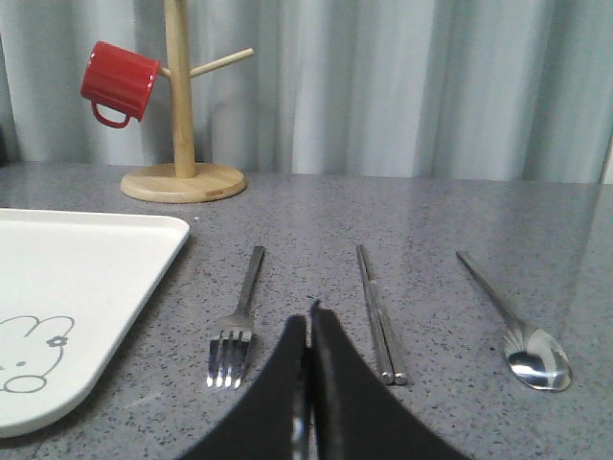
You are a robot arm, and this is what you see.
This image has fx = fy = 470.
1. How far does the TCP still need to travel forward to reach the level of the spoon?
approximately 5 inches
2. How much should the hand move up or down, in its own frame, to line up with the fork?
4 inches down
3. What is the distance between the camera and the white plate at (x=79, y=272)?
approximately 14 inches
4. how much up/down does the arm need to go, in the end effector's frame, to face the spoon straight on
4 inches down
5. Give the along-axis distance from the fingertip plane to the fork.
approximately 5 inches
6. does the tool need to go right to center on the spoon
yes
